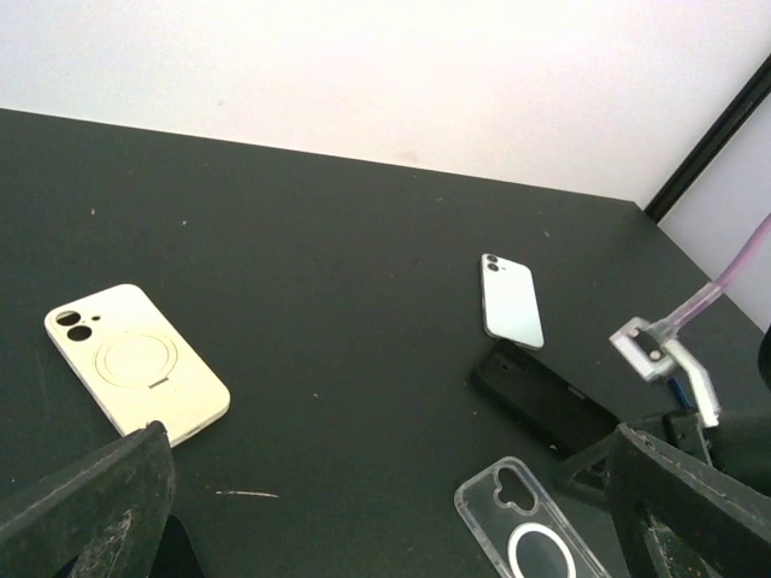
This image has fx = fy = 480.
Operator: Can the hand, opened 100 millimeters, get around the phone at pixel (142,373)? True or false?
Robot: True.
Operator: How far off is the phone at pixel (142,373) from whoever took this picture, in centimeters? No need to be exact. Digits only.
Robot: 35
